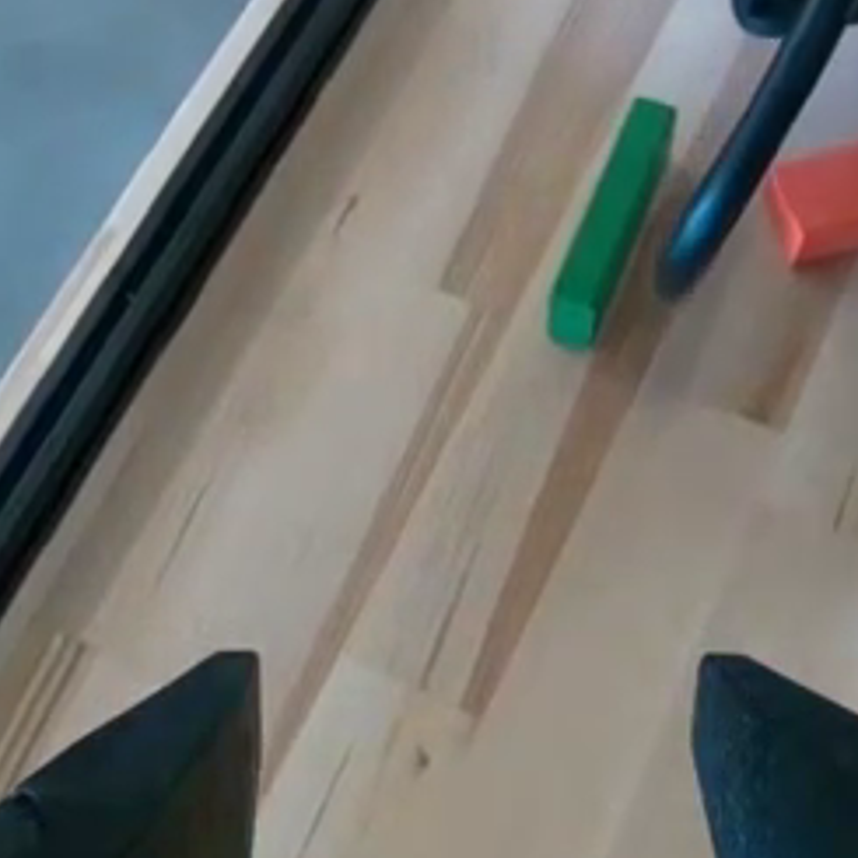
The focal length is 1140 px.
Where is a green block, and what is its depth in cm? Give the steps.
Location: (639, 159)
Opposite edges: (562, 344), (658, 104)
Apparent span = sqrt((658 - 562)^2 + (344 - 104)^2) = 258 px
Real span: about 8.0 cm
Distance from the camera = focal length * real span / apparent span = 1140 * 8.0 / 258 = 35.3 cm
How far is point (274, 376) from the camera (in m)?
0.356
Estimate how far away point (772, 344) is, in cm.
34.0
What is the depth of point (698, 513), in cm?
32.4
